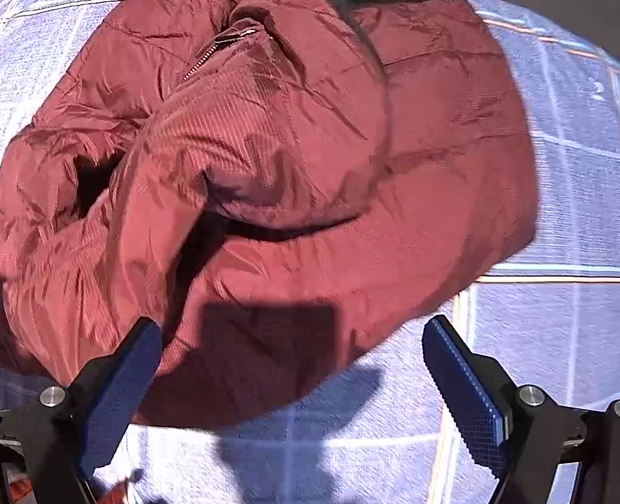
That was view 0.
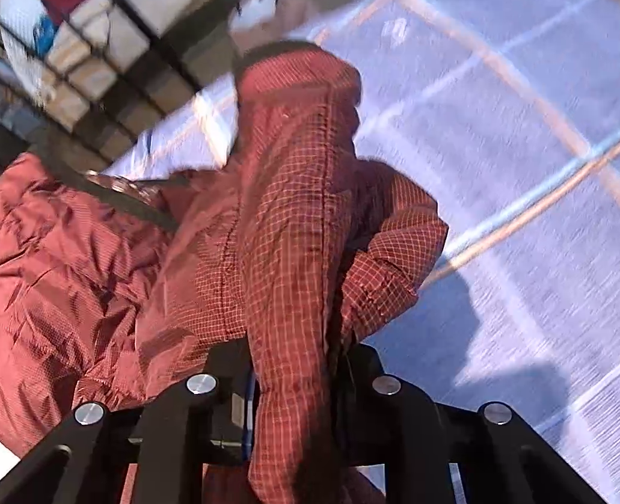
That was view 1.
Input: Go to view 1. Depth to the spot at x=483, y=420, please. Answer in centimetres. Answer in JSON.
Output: {"value_cm": 6.8}
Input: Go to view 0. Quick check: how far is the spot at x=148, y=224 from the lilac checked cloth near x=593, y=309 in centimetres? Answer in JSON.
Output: {"value_cm": 43.8}
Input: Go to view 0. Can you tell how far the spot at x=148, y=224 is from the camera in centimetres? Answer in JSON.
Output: {"value_cm": 17.1}
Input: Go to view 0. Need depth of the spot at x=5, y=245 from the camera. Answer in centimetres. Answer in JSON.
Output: {"value_cm": 23.1}
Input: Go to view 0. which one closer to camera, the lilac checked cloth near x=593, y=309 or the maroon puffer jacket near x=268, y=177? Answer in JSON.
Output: {"value": "maroon puffer jacket"}
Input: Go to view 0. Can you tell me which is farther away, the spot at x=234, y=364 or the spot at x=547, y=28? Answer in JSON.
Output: {"value": "spot at x=547, y=28"}
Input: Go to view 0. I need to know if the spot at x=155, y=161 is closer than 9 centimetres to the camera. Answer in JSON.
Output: {"value": false}
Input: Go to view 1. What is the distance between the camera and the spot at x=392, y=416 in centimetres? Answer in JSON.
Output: {"value_cm": 7.3}
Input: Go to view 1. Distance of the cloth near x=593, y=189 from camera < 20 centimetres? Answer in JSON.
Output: {"value": false}
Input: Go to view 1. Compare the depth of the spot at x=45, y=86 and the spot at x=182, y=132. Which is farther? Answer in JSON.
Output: {"value": "spot at x=45, y=86"}
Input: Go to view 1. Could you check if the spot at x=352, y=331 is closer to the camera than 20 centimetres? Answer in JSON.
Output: {"value": true}
